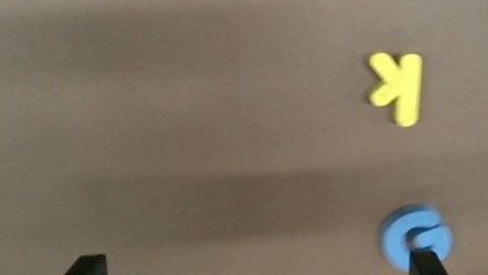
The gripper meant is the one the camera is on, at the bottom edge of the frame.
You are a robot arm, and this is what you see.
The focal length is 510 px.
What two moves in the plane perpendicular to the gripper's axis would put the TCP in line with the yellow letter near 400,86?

2.3 inches to the right, 1.9 inches up

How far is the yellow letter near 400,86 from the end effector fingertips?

4.0 inches

